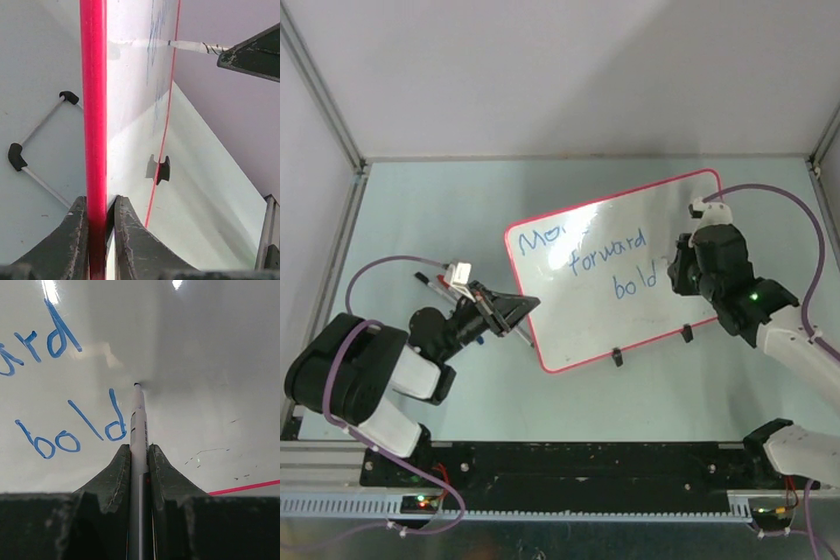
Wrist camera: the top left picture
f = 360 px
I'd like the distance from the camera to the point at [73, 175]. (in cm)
35.1 centimeters
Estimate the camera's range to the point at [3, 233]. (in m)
0.251 meters
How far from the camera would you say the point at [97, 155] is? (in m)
0.108 meters
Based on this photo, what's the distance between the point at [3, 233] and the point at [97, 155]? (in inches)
7.1 inches
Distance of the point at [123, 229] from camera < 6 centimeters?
nope
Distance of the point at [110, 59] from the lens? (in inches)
4.1 inches
